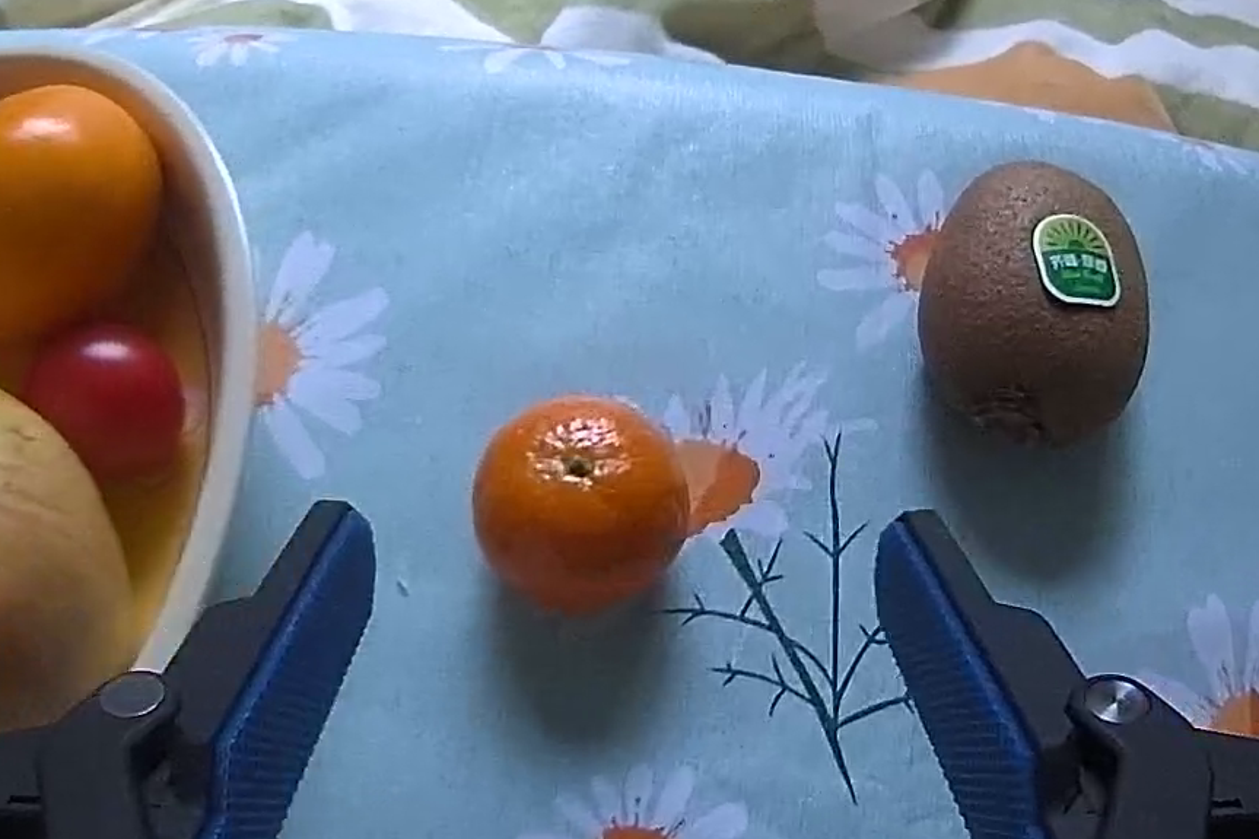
If the robot picked up the white bowl seen at 228,330, it would carry it to the green sticker by moving it to the right in the frame.
The small mandarin, compared to the white bowl seen at 228,330, appears on the right side in the image.
the on-screen vertical direction for getting the green sticker to the small mandarin is down
Vertical direction of the small mandarin from the white bowl seen at 228,330 in the frame: down
